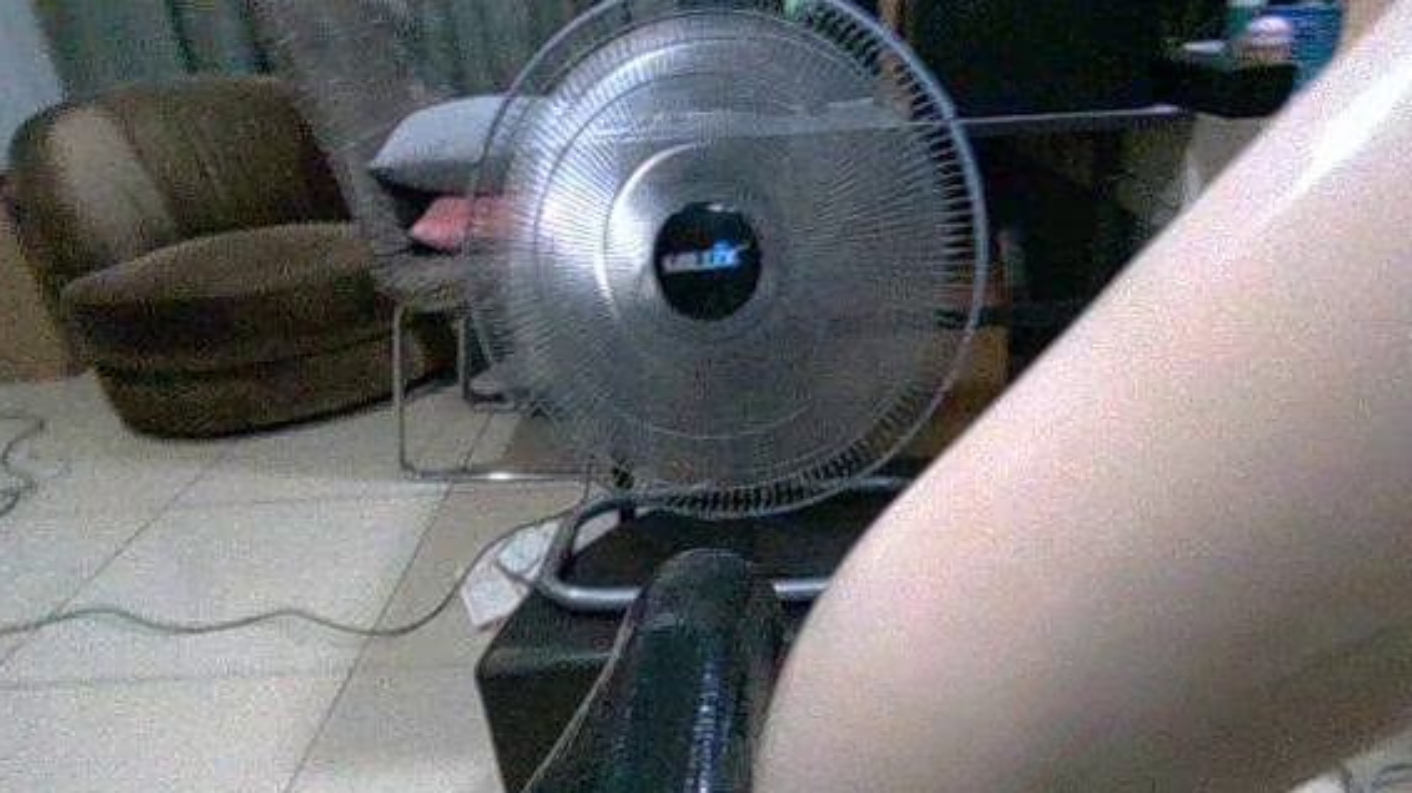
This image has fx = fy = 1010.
width of the fan in scene = 43.2 cm
the fan range from camera = 83.2 cm
